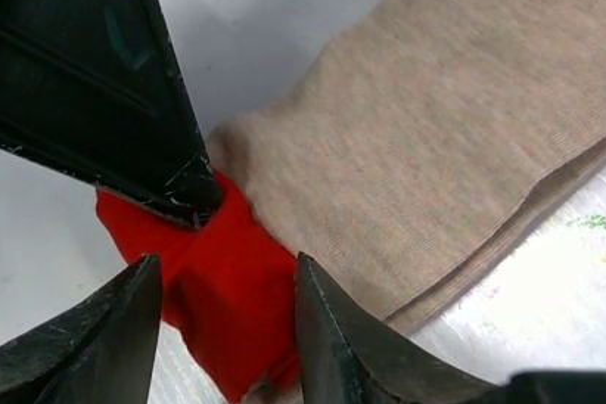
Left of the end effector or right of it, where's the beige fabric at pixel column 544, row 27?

right

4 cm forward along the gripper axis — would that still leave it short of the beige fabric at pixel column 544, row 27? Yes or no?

yes

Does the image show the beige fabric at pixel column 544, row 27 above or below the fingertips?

above

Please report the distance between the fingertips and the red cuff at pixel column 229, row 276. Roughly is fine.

about 1 cm

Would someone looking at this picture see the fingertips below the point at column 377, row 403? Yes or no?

no

